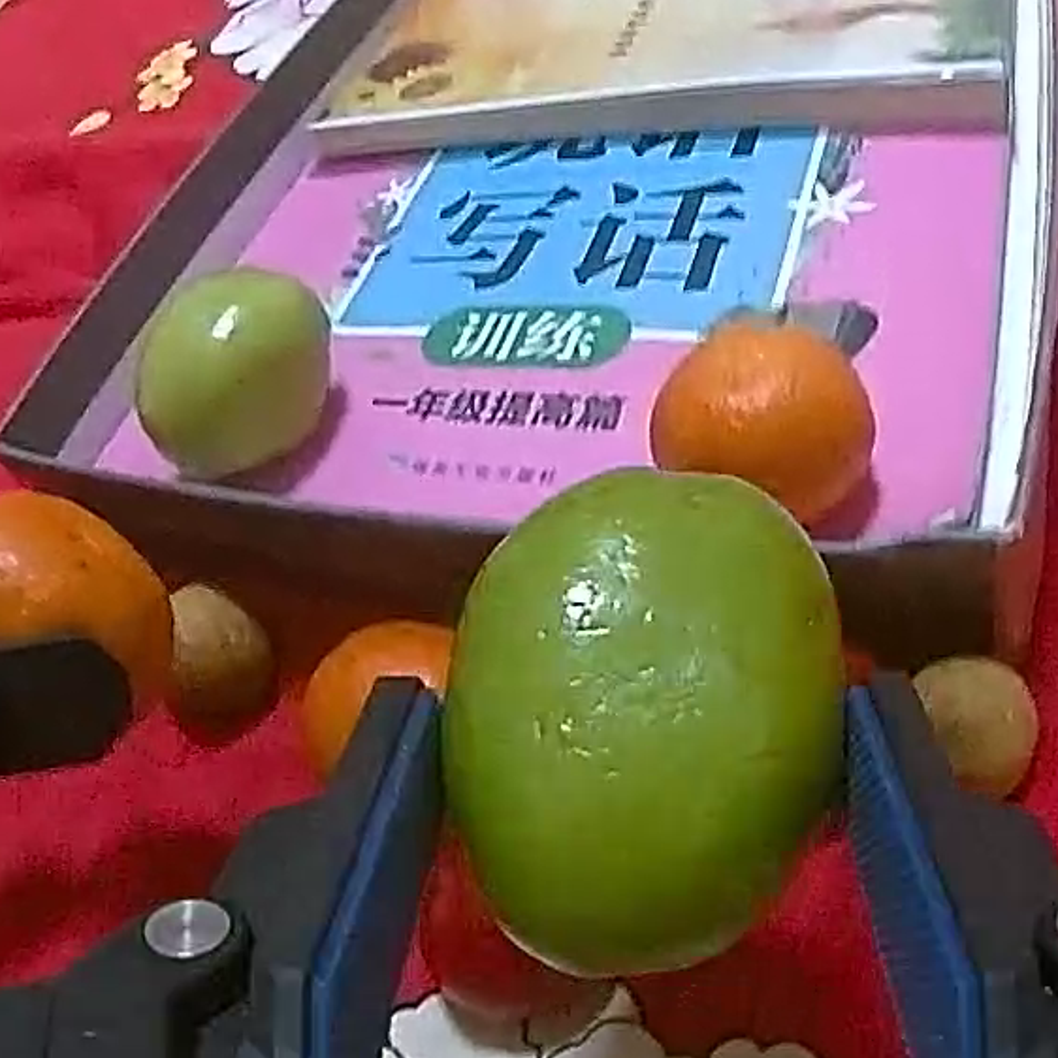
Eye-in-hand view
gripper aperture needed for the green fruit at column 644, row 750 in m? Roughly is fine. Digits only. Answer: 0.04
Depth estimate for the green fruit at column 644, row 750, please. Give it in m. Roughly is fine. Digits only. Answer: 0.10
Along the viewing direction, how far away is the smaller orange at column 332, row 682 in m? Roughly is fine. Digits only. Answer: 0.18
